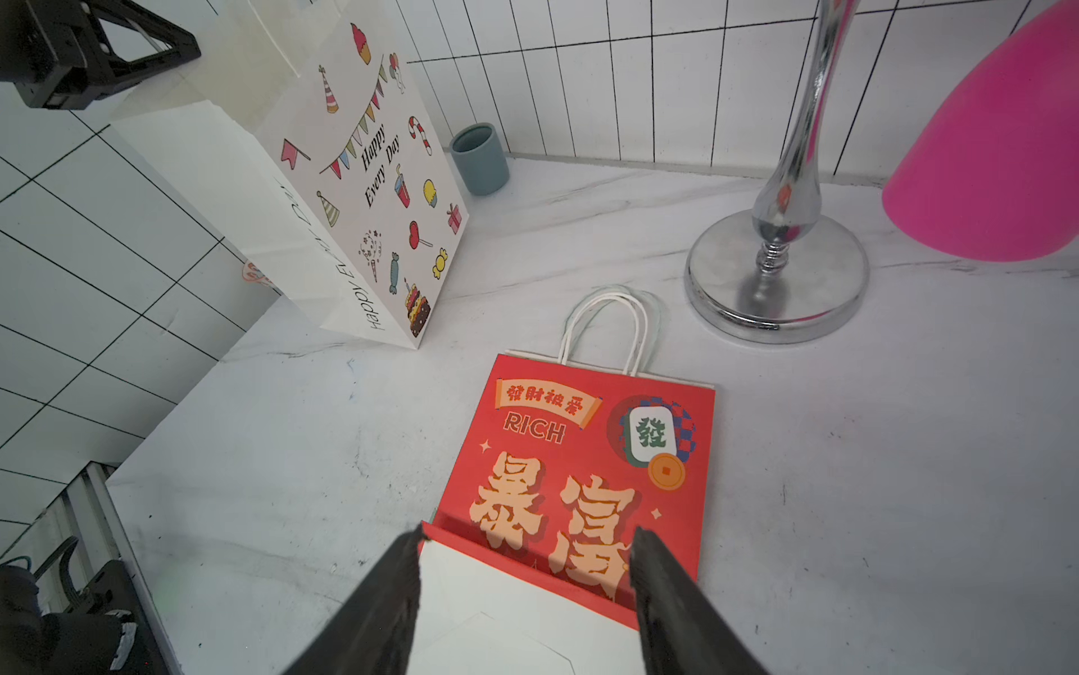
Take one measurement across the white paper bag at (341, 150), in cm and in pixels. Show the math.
Real size ~ 23.6 cm
Opposite edges: (242, 252), (411, 79)
Apparent size = sqrt((411 - 242)**2 + (252 - 79)**2) = 242 px
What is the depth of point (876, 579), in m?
0.235
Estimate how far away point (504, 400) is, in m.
0.377
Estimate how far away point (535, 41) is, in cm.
49.7
